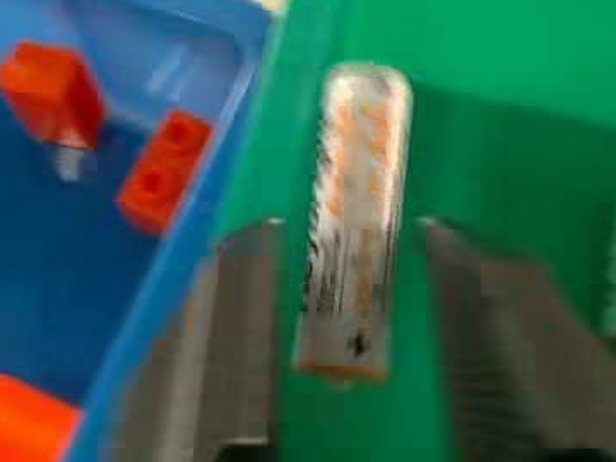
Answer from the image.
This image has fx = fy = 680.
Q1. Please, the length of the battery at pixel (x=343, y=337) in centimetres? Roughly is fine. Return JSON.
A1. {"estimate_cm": 6}

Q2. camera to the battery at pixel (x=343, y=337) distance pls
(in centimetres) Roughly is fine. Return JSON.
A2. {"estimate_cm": 11}

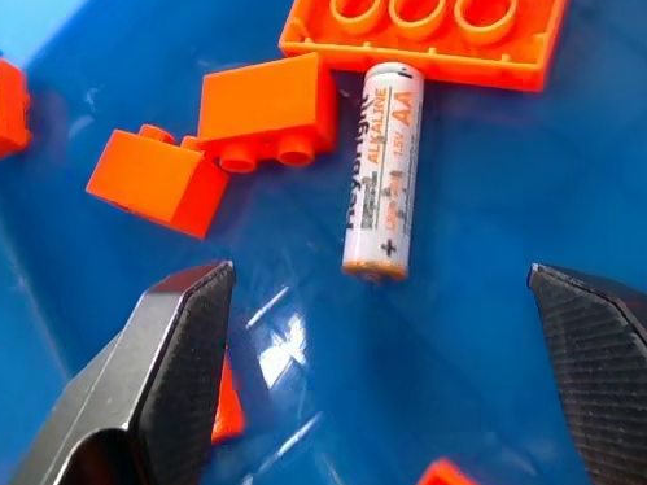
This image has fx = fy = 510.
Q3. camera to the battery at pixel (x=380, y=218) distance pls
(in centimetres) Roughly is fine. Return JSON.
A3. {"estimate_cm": 12}

